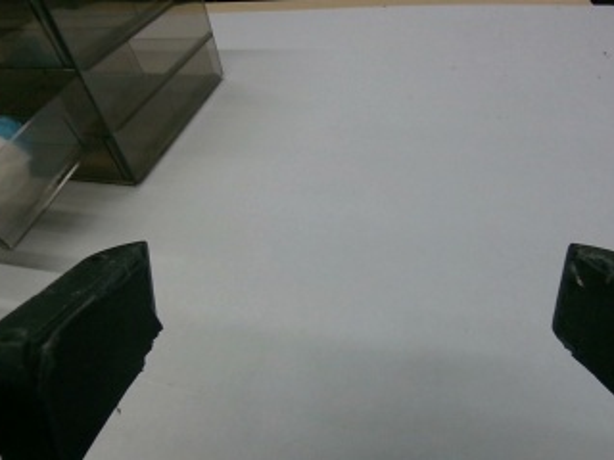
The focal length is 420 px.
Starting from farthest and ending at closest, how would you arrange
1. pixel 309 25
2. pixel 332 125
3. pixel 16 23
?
pixel 309 25 → pixel 332 125 → pixel 16 23

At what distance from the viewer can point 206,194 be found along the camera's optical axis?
233mm

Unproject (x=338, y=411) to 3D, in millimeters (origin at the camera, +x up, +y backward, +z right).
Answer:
(-63, -145, 11)

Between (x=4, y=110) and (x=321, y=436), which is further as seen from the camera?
(x=4, y=110)

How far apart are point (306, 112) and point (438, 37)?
5.64 inches

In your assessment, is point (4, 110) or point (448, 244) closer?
point (448, 244)

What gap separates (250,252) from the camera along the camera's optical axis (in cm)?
20.1

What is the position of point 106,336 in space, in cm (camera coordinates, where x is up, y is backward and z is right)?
(-1.8, -6.9, -3.3)

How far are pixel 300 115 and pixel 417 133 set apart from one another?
7.8 cm

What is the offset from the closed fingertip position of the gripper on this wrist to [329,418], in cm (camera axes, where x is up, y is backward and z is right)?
(-5.9, -3.1, -0.4)

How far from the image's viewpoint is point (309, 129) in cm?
26.6

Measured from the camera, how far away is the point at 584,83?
0.270 metres

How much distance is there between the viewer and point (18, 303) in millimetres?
196

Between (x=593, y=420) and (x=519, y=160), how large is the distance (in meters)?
0.138

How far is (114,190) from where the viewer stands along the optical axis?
0.806 ft

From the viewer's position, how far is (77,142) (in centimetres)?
20.5

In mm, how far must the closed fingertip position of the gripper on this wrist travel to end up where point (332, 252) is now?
83

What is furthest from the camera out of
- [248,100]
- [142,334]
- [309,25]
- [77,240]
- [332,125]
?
[309,25]

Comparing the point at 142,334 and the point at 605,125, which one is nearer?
the point at 142,334

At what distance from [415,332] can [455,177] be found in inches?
3.82

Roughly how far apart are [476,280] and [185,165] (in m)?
0.176

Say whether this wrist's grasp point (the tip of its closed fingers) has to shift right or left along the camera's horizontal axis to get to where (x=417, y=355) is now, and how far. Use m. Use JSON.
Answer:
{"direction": "right", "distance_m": 0.030}

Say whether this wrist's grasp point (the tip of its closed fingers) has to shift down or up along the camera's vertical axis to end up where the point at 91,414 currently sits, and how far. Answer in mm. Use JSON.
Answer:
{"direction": "down", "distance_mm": 23}

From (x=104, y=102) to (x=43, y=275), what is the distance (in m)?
0.091

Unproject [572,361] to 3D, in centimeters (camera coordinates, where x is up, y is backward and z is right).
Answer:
(-4.8, -14.7, 9.6)

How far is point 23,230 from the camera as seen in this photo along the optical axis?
0.181 m

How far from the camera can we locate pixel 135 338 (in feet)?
0.256
